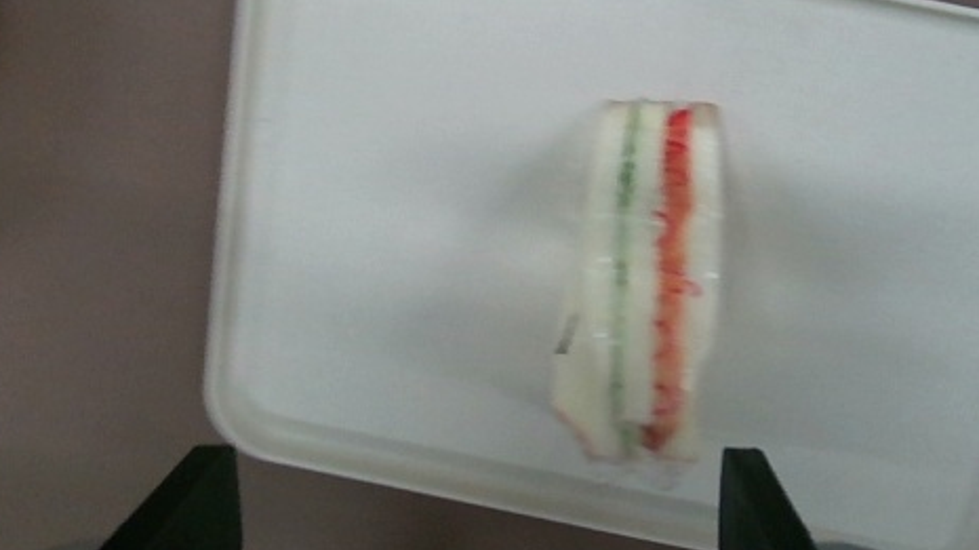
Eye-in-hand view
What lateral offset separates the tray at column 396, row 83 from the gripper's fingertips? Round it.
5 centimeters to the left, more or less.
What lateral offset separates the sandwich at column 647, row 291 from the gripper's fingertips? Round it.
5 centimeters to the right, more or less.
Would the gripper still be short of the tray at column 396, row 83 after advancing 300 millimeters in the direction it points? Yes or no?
No
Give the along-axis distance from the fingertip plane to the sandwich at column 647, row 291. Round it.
It's 13 centimeters.
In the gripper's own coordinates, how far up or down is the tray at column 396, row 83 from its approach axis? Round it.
Move 7 centimeters up.
